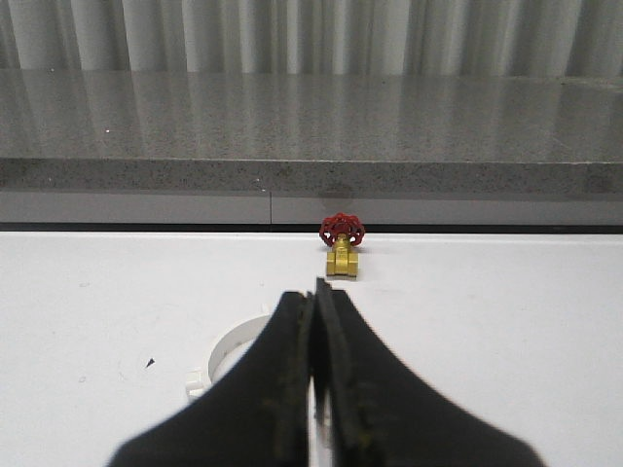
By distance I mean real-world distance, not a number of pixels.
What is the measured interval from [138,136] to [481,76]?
75.1 centimetres

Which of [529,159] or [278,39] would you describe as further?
[278,39]

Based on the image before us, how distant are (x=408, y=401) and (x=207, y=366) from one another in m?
0.337

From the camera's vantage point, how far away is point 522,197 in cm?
58.5

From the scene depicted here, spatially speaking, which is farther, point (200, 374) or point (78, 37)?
point (78, 37)

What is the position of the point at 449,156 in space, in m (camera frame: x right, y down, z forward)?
(0.163, -0.067, 0.571)

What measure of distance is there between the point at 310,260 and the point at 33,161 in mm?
342

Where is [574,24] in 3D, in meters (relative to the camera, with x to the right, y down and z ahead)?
(0.536, -0.382, 0.983)

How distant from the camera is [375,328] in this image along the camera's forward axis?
43.3 centimetres

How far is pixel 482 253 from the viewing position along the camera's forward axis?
21.73 inches

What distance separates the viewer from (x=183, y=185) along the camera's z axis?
0.575 meters

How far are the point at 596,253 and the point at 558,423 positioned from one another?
277mm

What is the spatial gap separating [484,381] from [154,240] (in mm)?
398

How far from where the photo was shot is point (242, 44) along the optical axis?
1.020m

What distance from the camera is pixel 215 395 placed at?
74mm

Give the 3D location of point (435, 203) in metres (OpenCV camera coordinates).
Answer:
(0.153, -0.010, 0.592)

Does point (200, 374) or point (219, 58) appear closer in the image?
point (200, 374)

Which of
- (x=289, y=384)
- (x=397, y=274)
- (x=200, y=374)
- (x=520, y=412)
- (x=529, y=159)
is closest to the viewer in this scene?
(x=289, y=384)

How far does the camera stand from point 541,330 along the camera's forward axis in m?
0.428

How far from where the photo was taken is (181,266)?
529 mm

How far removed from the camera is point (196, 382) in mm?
366

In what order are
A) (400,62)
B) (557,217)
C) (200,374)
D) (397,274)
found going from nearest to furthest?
(200,374)
(397,274)
(557,217)
(400,62)

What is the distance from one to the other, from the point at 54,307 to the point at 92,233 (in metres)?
0.155
